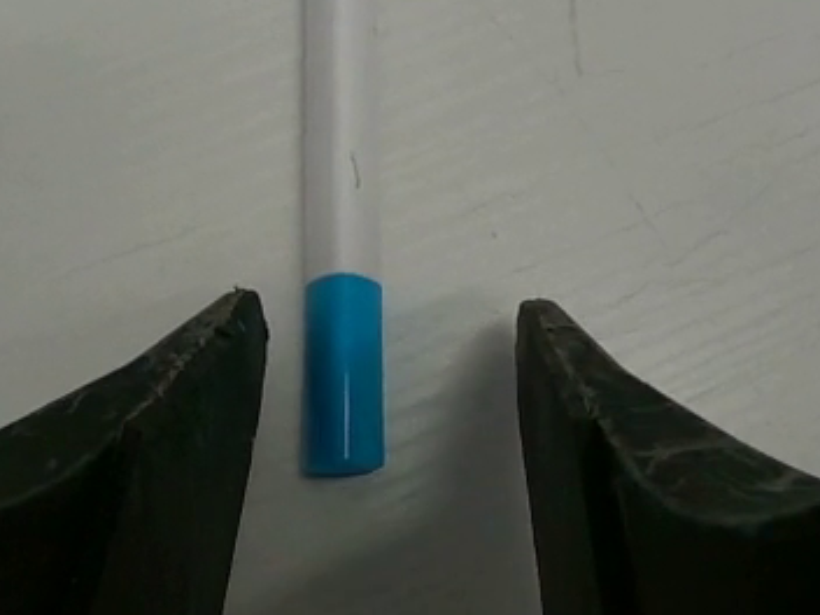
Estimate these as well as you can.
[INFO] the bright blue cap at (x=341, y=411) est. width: 1.2 centimetres.
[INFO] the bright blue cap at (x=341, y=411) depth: 14.5 centimetres.
